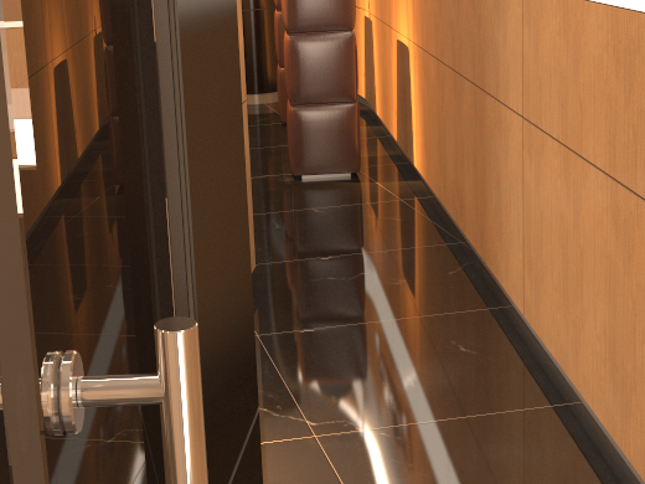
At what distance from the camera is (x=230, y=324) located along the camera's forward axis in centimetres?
168

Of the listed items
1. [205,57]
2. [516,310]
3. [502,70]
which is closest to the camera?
[205,57]

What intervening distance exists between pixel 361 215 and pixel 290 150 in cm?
110

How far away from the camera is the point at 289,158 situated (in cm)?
770

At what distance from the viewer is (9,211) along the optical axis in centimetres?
52

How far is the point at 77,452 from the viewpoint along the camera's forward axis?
654mm

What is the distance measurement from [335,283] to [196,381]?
4.86 m

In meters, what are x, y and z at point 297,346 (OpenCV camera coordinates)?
(-0.11, 0.44, 4.70)

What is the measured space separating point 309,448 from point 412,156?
3.97 m

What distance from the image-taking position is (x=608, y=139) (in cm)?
344

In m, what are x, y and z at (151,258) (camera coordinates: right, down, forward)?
(-0.18, 0.02, 1.17)

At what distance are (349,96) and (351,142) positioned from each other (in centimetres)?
32

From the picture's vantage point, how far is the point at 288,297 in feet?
17.4

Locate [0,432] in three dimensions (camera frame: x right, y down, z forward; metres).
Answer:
(-0.46, 0.27, 1.54)

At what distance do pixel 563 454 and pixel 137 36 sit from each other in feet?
9.67

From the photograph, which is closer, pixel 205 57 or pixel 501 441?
pixel 205 57

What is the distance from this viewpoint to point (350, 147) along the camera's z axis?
755 cm

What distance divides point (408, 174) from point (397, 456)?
410cm

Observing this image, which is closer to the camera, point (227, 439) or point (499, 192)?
point (227, 439)

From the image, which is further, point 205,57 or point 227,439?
point 227,439

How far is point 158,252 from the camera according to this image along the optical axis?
1251 millimetres

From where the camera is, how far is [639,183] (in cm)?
320

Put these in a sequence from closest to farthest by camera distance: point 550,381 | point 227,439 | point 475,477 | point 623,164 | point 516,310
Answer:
point 227,439, point 623,164, point 475,477, point 550,381, point 516,310
